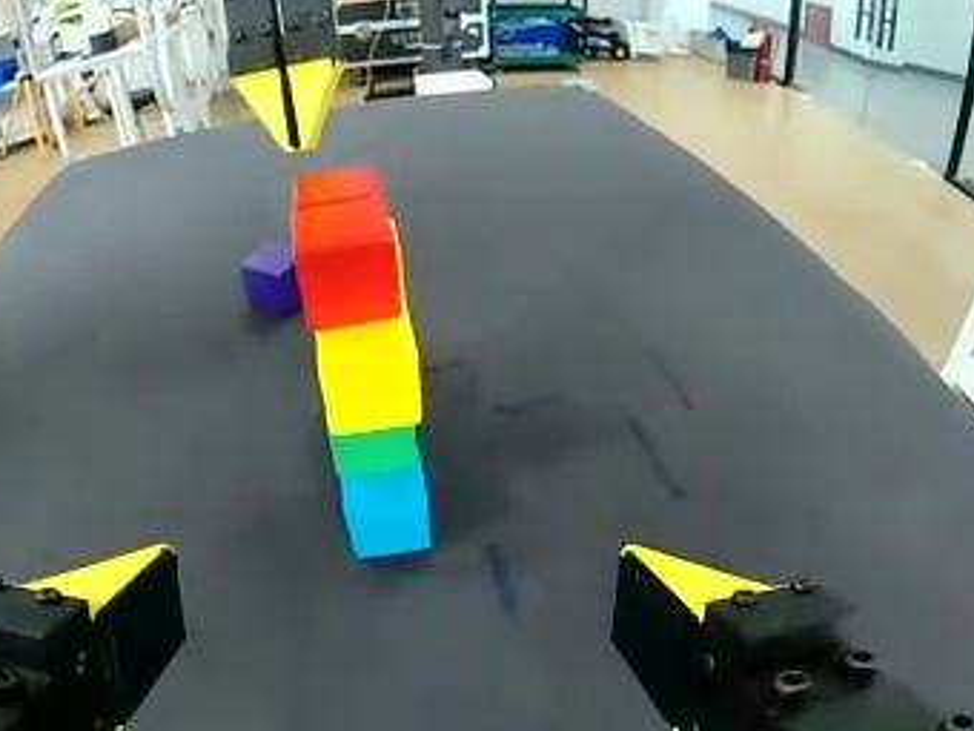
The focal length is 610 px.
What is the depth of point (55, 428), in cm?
28.7
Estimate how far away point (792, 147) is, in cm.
257.3
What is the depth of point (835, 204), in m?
2.07
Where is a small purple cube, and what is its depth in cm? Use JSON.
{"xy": [270, 276], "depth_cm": 33.9}
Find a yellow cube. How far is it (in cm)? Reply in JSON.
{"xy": [365, 365], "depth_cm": 18.1}
